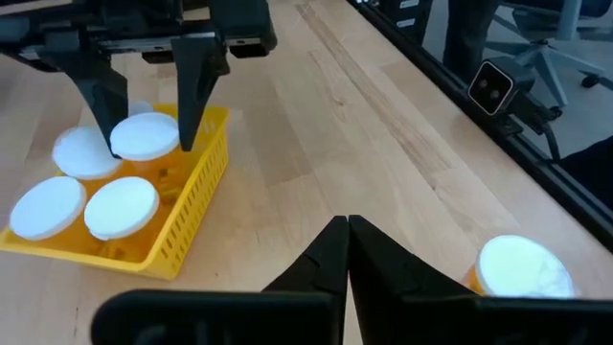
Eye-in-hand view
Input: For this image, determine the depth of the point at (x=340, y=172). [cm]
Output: About 29.6 cm
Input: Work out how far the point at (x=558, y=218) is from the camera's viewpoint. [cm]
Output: About 25.6 cm
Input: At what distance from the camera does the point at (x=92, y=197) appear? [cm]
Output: About 19.5 cm
